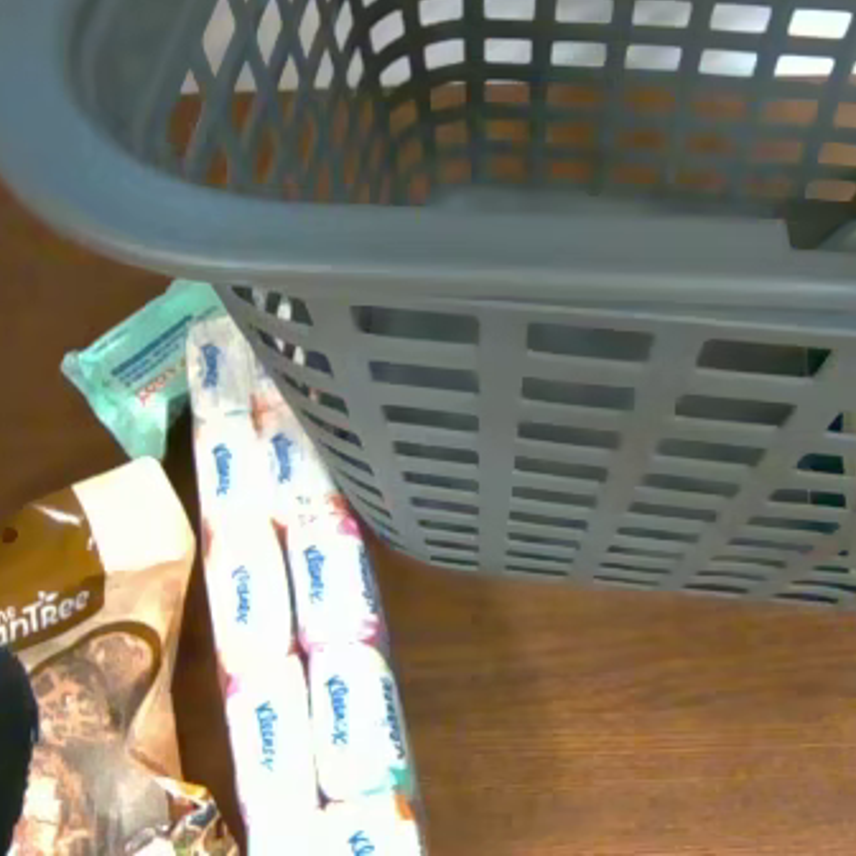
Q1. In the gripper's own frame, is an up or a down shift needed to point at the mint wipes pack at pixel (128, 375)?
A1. Down

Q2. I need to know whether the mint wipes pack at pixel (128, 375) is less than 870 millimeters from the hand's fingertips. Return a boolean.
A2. True

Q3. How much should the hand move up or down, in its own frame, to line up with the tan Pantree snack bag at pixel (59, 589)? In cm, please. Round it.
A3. 16 centimeters down

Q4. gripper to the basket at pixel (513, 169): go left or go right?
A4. Right

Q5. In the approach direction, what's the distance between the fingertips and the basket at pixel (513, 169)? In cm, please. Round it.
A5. 41 centimeters

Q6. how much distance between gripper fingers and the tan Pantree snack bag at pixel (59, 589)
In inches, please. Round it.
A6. 13 inches

